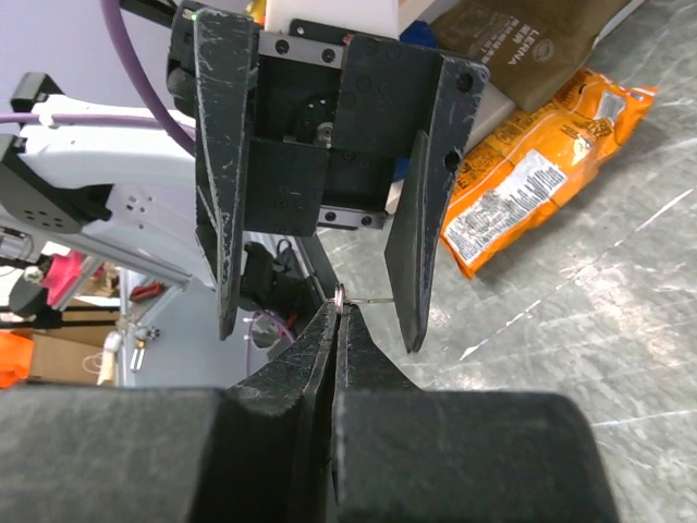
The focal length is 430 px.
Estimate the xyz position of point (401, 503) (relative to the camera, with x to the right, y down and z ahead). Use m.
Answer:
(0.003, 0.017, 0.029)

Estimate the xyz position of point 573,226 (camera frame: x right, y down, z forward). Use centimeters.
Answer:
(24.3, -3.7, 47.8)

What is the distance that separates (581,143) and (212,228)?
0.418 metres

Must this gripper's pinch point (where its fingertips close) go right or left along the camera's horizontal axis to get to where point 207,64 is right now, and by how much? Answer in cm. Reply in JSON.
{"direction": "left", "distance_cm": 5.0}

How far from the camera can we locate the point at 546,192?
1.556ft

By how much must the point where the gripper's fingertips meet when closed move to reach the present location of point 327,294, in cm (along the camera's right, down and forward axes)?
(-4.0, 3.7, 52.6)

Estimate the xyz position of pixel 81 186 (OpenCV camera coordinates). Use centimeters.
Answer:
(-23.8, -6.2, 36.6)

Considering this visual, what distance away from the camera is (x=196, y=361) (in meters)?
0.814

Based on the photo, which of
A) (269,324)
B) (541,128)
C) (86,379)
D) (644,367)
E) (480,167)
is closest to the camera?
(644,367)

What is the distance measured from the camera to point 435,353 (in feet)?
1.715

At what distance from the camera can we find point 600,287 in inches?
17.24

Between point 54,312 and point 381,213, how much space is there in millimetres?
1857

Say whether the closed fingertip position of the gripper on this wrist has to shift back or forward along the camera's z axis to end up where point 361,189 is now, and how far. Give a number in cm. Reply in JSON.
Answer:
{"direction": "forward", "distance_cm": 7.8}

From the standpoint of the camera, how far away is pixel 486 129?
571 millimetres

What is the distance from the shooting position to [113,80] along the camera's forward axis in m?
0.618

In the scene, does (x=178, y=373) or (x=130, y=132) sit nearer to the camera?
(x=130, y=132)

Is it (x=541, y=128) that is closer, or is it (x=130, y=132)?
(x=130, y=132)

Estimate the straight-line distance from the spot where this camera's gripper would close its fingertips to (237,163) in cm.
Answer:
6.9

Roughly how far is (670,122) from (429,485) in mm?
566

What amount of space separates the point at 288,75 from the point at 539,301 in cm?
38.5

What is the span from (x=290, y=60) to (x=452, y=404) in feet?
0.610

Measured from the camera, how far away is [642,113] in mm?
420

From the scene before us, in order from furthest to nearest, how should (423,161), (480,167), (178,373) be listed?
(178,373) > (480,167) > (423,161)

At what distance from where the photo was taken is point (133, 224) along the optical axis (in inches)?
17.50

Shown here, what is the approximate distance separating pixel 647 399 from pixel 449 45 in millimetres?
539

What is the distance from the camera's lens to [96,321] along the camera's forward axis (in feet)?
6.193

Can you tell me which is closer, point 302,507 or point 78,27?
point 302,507
